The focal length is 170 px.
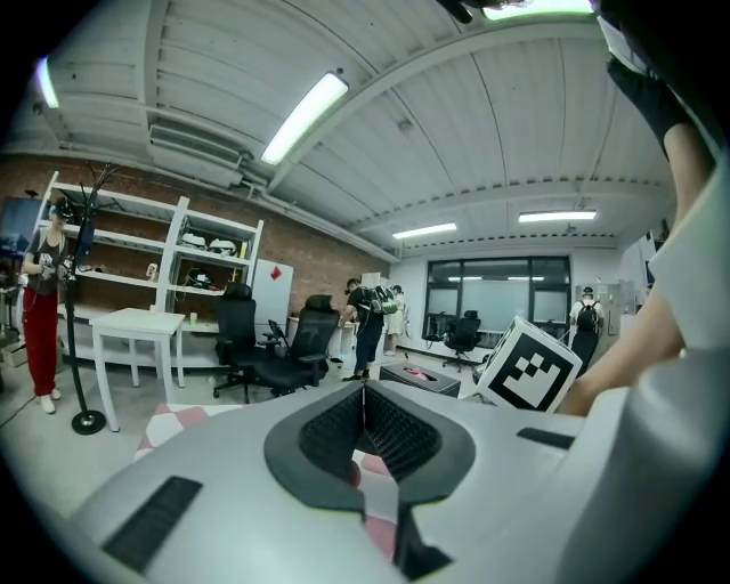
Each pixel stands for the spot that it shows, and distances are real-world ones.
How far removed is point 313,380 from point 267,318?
4.142 ft

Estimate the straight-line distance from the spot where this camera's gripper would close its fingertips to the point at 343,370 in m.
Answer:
2.783

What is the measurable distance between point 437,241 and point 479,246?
1054mm

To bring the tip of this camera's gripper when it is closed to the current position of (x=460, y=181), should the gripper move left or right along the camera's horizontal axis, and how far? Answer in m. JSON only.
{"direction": "right", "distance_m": 1.325}

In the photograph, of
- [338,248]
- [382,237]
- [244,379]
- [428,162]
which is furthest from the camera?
[382,237]

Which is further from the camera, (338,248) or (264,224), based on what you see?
(338,248)

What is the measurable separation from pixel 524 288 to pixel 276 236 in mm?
5316

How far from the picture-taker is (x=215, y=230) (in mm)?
1853

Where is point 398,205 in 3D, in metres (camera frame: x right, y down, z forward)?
(0.593, -1.584, 2.858)

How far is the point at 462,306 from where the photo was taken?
404.0 centimetres

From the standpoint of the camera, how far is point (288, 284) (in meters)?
2.328

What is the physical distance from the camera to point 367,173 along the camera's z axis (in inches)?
84.54

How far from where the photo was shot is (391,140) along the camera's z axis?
5.072 feet

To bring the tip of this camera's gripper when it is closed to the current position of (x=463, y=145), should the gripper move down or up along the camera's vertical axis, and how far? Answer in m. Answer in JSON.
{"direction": "up", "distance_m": 1.710}

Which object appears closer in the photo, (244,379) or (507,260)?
(244,379)

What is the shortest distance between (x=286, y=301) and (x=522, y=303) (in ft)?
15.741

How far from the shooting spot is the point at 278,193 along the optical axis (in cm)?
264.2

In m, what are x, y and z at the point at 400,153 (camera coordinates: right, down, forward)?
(0.427, -1.702, 1.717)

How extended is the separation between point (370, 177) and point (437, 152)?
99.5 centimetres

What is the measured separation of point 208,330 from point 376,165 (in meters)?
2.936

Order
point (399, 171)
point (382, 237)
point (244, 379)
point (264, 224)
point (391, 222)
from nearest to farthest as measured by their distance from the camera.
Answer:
point (244, 379)
point (399, 171)
point (264, 224)
point (391, 222)
point (382, 237)

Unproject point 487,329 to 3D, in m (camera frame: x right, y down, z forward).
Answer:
(2.933, 0.843, 3.596)

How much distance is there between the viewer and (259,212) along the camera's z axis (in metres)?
2.465

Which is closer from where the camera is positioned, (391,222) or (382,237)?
(391,222)

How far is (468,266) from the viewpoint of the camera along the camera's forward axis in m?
4.070

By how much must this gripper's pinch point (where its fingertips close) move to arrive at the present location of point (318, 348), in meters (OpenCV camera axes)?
(-0.455, 0.469, 1.468)

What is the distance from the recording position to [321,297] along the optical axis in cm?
173.9
